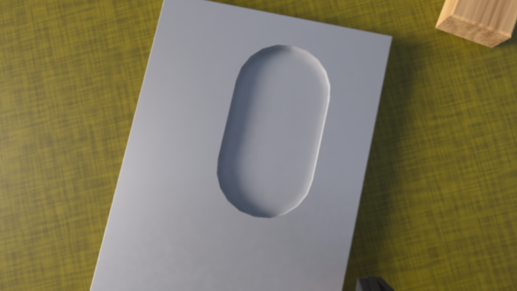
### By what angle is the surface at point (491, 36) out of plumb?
0 deg

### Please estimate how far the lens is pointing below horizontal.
86 deg

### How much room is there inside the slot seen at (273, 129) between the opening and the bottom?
5 millimetres

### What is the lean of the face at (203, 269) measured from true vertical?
90 deg

